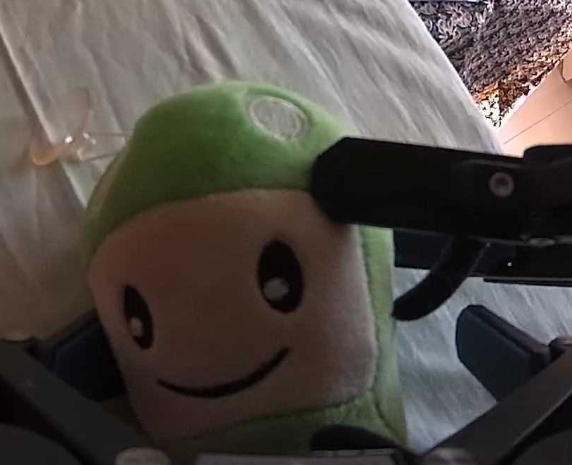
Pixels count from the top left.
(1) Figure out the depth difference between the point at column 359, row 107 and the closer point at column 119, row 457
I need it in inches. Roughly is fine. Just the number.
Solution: 7
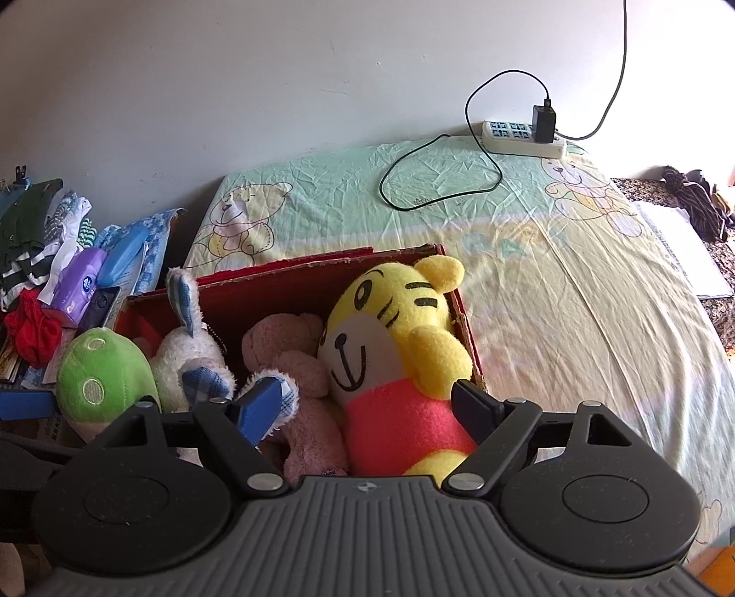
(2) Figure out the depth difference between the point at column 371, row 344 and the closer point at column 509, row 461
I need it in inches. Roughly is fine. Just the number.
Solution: 6
